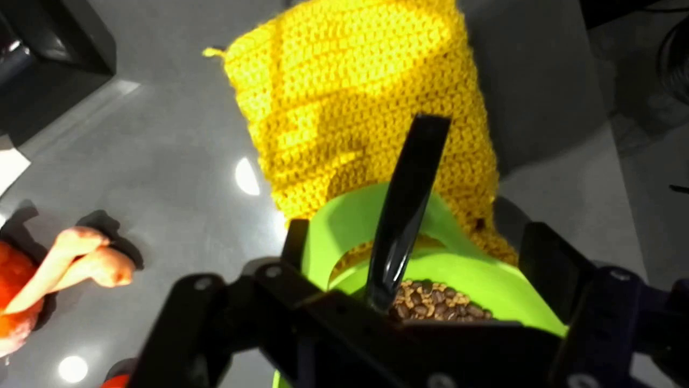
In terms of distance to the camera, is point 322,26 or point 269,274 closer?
point 269,274

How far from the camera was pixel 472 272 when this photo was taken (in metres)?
0.26

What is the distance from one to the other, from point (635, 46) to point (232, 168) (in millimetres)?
1309

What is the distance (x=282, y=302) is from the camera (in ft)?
0.33

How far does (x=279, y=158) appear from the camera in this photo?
282 millimetres

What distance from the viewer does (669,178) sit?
1.20 meters

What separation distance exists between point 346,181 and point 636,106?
1.26 m

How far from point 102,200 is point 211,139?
0.342 feet

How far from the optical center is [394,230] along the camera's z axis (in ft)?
0.65

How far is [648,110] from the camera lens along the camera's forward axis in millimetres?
1170

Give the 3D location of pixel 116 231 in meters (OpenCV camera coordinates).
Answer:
(-0.187, 0.031, 0.324)

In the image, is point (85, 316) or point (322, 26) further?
point (85, 316)

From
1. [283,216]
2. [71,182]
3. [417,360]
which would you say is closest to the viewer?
[417,360]

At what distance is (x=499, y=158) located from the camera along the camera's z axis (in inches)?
11.89

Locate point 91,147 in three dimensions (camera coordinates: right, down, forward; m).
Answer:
(-0.201, -0.037, 0.314)

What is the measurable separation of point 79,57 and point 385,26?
0.21m

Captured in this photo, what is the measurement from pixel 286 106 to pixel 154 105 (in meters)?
0.11

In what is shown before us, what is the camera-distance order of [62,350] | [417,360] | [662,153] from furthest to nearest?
1. [662,153]
2. [62,350]
3. [417,360]

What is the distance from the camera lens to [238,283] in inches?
4.59

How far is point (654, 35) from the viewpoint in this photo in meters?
1.14

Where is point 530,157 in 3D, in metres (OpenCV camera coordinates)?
(0.141, -0.028, 0.301)

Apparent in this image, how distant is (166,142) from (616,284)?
303 millimetres

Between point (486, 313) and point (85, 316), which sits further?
point (85, 316)
